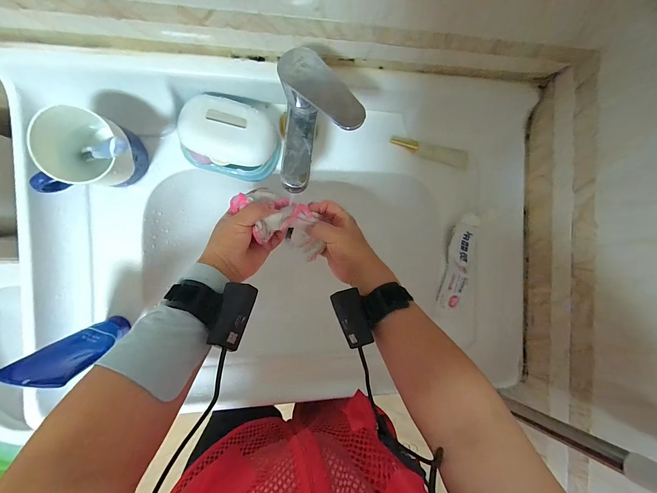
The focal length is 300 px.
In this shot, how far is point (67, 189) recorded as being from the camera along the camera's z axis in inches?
15.88

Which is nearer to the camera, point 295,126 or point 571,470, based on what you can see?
point 295,126

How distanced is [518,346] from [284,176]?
46.0cm

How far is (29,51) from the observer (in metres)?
0.35

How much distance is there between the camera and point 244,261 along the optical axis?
15.28 inches

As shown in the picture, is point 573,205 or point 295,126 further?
point 573,205

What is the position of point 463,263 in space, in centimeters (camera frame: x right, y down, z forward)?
(22.5, 2.8, 50.0)

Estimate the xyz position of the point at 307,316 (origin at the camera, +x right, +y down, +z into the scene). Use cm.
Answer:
(-3.9, 13.3, 57.4)

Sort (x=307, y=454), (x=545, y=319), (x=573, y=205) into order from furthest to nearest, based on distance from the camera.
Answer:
(x=545, y=319)
(x=573, y=205)
(x=307, y=454)

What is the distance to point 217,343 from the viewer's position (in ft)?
1.01

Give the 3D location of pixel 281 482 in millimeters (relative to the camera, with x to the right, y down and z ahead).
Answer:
(-47, 237, 301)

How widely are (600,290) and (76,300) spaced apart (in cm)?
69.4

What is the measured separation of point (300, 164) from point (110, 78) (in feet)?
0.89

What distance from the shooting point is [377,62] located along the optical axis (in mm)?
404

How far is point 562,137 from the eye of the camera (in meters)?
0.43

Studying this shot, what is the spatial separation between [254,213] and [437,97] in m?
0.34

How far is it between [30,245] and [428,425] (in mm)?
520

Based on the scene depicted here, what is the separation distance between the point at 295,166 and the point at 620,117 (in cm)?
39.4

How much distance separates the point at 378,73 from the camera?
1.356 ft

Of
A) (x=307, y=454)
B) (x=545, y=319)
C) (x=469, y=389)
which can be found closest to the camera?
(x=469, y=389)

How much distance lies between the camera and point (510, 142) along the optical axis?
481mm

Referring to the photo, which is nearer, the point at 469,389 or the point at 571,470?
the point at 469,389

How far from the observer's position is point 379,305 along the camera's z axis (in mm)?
381
